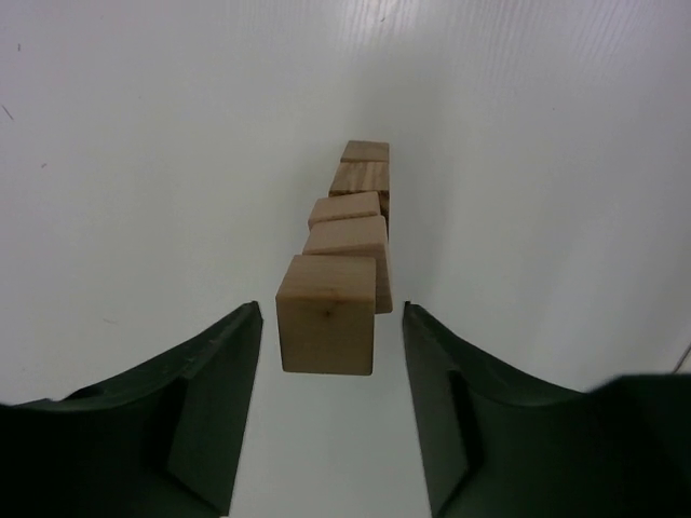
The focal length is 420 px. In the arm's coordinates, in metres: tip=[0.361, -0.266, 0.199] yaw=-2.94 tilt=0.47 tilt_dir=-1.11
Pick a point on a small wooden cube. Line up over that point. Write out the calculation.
Small wooden cube: pixel (353, 205)
Where the gripper would land: (330, 311)
Offset right in the image ≈ 0.002 m
Offset up in the image ≈ 0.023 m
Image right, in the arm's axes = (cos(yaw), sin(yaw)) = (cos(-2.94), sin(-2.94)) = (-0.980, -0.200)
Image up, in the arm's axes = (-sin(yaw), cos(yaw)) = (0.200, -0.980)
Move = offset right × image right + offset up × image up = 0.002 × (-0.980, -0.200) + 0.023 × (0.200, -0.980) = (0.003, -0.023) m
Target = tip + move = (0.361, -0.266) + (0.003, -0.023) = (0.364, -0.289) m
Length of the move = √(0.003² + (-0.023)²) = 0.023 m
Lined up before the move (within 0.02 m)? 0.023 ≥ 0.02, so no
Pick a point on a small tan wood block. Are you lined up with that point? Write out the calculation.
Small tan wood block: pixel (358, 150)
Where the gripper would land: (330, 311)
Offset right in the image ≈ -0.006 m, after correcting for the viewing angle (in raw pixels, the point is right of the landing spot)
Offset up in the image ≈ 0.031 m
Image right, in the arm's axes = (cos(yaw), sin(yaw)) = (cos(-2.94), sin(-2.94)) = (-0.980, -0.200)
Image up, in the arm's axes = (-sin(yaw), cos(yaw)) = (0.200, -0.980)
Move = offset right × image right + offset up × image up = -0.006 × (-0.980, -0.200) + 0.031 × (0.200, -0.980) = (0.012, -0.029) m
Target = tip + move = (0.361, -0.266) + (0.012, -0.029) = (0.373, -0.295) m
Length of the move = √(0.012² + (-0.029)²) = 0.031 m
Lined up (within 0.02 m)? 0.031 ≥ 0.02, so no
